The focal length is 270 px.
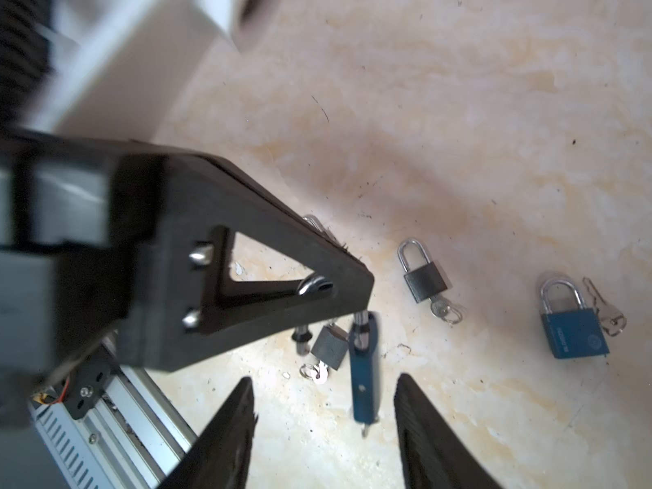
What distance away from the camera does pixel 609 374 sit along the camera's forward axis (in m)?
0.230

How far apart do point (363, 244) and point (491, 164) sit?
0.155 meters

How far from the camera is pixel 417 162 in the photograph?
0.309 m

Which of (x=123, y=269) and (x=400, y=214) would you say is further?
(x=400, y=214)

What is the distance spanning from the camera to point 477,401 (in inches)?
9.68

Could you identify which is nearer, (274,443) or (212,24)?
(212,24)

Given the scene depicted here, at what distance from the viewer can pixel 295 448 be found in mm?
270

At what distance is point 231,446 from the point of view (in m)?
0.074

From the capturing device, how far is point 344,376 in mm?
275

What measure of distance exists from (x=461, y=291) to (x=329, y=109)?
10.09 inches

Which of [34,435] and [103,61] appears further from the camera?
[34,435]

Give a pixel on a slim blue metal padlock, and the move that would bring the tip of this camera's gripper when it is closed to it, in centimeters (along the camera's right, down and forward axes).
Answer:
[364, 371], offset (1.9, 0.1, 2.1)

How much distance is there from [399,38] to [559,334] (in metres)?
0.358

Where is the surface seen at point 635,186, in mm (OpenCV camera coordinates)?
(286, -50, 256)

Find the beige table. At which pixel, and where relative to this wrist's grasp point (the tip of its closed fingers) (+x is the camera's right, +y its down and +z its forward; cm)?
[519, 127], offset (20.8, -16.6, 19.7)

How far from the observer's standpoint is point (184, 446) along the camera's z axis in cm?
29.3

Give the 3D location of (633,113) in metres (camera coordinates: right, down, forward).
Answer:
(0.302, -0.121, 0.270)

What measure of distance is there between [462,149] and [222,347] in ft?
1.004

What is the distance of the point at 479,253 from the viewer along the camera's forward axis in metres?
0.273
